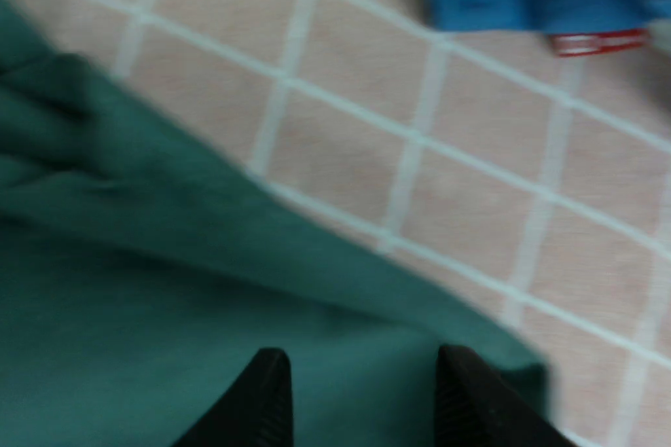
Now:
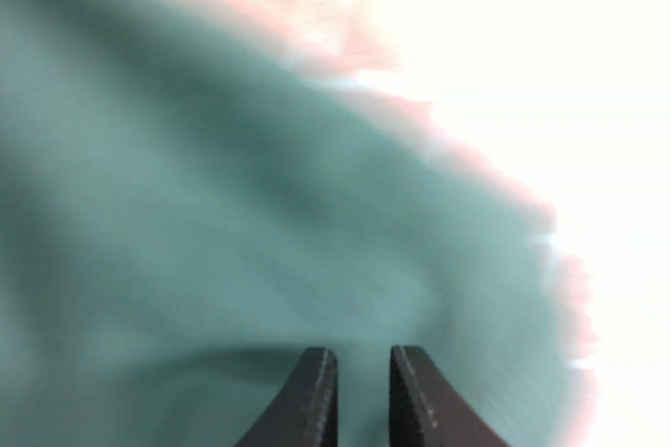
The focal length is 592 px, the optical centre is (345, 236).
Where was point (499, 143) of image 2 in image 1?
out of view
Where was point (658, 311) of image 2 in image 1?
out of view
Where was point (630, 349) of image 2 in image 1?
out of view
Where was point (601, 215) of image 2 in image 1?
out of view
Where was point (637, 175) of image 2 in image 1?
out of view
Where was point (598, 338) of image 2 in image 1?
out of view
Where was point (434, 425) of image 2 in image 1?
on the gripper
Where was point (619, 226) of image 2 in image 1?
out of view
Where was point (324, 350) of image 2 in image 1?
on the gripper
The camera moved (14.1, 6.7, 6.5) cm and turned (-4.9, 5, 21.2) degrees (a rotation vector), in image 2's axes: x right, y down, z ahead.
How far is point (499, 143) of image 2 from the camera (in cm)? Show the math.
Match in image 1: out of view, so can't triangulate
Depth ≈ 18.1 cm
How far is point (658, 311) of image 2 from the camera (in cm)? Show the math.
Match in image 1: out of view, so can't triangulate
Depth ≈ 19.7 cm
